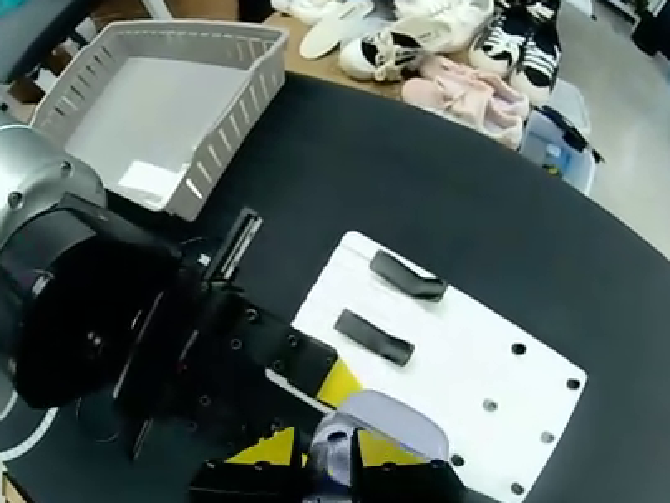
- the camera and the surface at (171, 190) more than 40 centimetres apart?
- no
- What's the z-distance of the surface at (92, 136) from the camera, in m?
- about 0.415 metres
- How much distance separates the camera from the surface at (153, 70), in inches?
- about 17.3 inches
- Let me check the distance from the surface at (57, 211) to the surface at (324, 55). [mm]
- about 769 millimetres
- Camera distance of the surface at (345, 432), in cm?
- about 11.1 centimetres
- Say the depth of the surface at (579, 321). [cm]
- about 30.7 centimetres
